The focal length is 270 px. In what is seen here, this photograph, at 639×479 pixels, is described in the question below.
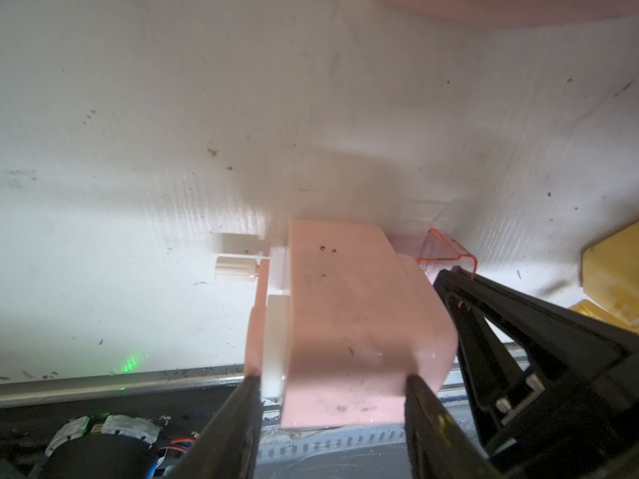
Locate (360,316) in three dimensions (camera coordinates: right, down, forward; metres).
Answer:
(0.014, 0.025, 0.091)

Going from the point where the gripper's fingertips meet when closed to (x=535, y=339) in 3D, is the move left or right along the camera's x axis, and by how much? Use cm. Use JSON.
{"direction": "right", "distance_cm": 8.5}

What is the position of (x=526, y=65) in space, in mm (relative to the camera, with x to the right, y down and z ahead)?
(95, -75, 117)

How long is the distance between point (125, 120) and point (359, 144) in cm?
9.8

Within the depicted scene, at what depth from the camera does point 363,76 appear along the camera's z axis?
4.43 inches

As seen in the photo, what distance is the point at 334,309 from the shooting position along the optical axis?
0.304 ft

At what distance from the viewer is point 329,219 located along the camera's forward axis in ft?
0.475

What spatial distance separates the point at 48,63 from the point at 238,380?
18.6 centimetres

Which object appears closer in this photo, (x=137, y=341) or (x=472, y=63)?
(x=472, y=63)

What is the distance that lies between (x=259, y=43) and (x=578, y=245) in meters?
0.229

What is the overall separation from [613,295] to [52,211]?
1.042ft

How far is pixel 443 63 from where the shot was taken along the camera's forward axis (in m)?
0.113

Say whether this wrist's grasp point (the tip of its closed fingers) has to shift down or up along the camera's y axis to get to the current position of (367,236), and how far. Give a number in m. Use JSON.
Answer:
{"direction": "up", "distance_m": 0.051}

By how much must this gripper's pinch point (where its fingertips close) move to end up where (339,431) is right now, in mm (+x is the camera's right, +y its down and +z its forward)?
(14, 116, 152)

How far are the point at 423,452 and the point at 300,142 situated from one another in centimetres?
11.7

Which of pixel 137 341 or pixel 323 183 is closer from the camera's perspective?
pixel 323 183

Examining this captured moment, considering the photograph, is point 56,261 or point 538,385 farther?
point 56,261

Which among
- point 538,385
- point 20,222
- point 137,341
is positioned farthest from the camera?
point 137,341

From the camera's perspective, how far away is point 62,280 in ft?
0.473

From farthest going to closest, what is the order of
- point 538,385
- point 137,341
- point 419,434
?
point 137,341
point 538,385
point 419,434

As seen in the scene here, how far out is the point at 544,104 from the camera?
127 millimetres

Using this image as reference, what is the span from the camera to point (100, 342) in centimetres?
16.8

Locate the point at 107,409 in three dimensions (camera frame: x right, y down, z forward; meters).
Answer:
(-0.139, 0.105, 0.184)

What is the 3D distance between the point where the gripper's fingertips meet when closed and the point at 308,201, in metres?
0.082

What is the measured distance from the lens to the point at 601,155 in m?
0.144

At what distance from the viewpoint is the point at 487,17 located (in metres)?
0.107

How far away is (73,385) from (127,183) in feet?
0.479
